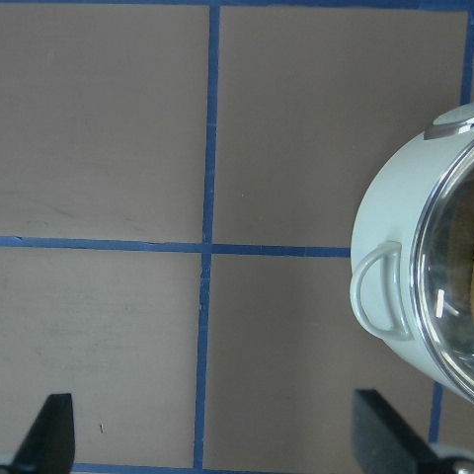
[INFO] left/right shift for the lid located at (x=448, y=272): Right: 9 inches.
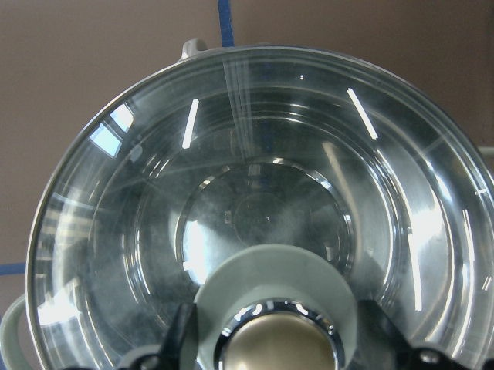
[INFO] left/right shift for the lid: Left: 2 inches.
